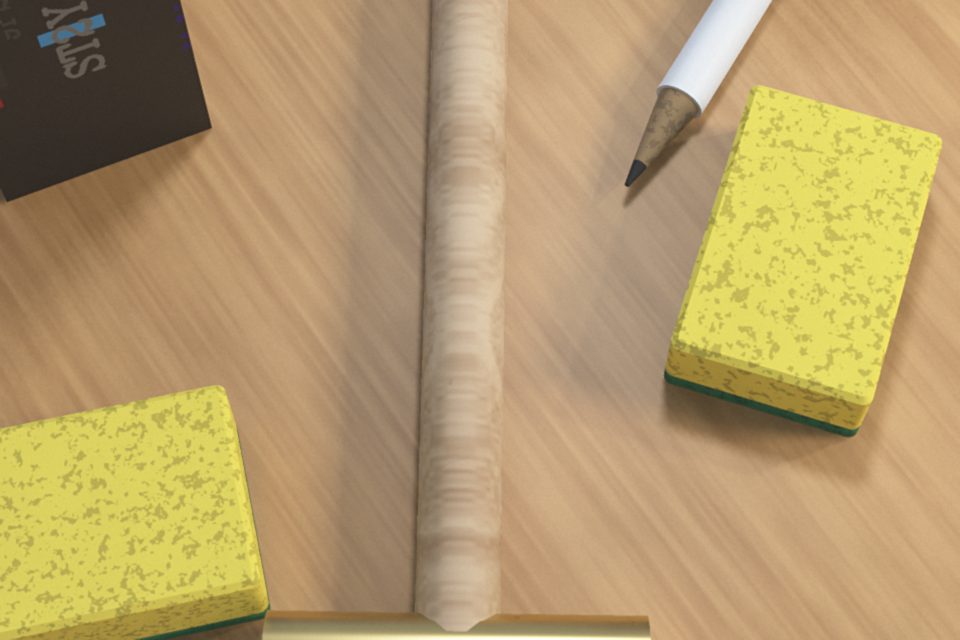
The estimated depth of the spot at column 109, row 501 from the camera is twenty-three inches.
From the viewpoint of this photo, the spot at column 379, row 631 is twenty-three inches away.
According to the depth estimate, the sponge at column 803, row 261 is twenty-five inches from the camera.
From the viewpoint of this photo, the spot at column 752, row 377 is twenty-four inches away.
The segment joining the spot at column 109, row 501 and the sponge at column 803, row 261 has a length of nine inches.
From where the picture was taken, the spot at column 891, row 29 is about twenty-eight inches away.
